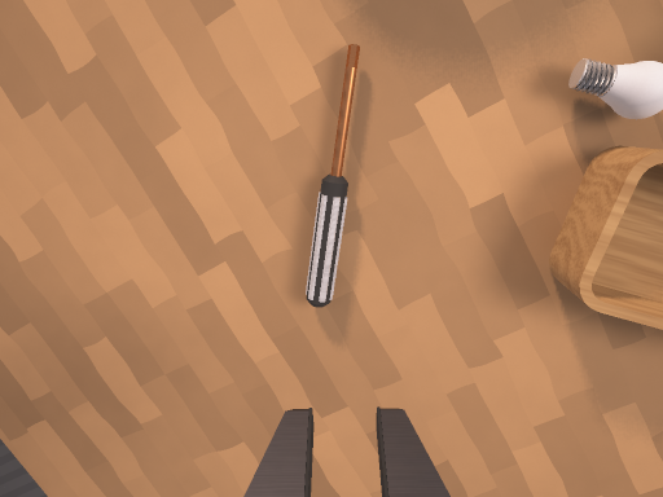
the bulb at (622, 86) z-depth: 19.0 centimeters
the screwdriver at (332, 202) range from camera: 22.2 centimeters
estimated depth of pixel (465, 315): 24.7 centimeters
pixel (184, 334) depth from viewpoint: 26.7 centimeters
